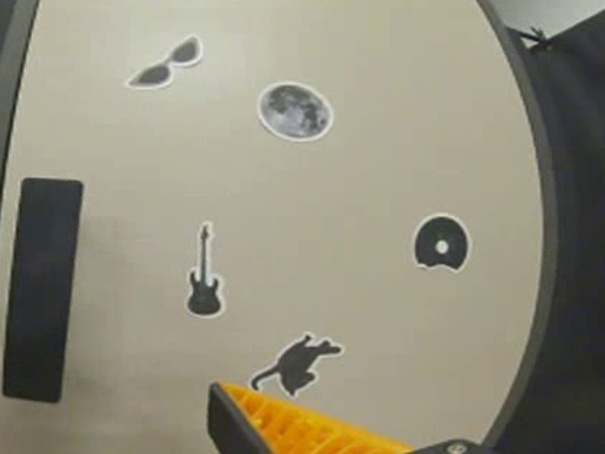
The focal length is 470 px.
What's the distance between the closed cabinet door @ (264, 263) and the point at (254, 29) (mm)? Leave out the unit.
190
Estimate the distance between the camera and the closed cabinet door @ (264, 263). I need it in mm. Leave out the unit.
291
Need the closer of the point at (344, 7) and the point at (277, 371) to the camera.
point at (277, 371)
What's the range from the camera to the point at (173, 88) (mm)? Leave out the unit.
295
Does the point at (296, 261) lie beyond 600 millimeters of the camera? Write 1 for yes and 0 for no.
0
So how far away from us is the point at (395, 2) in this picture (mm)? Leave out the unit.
380
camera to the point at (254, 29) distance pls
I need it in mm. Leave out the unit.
326
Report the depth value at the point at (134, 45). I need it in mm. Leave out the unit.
294
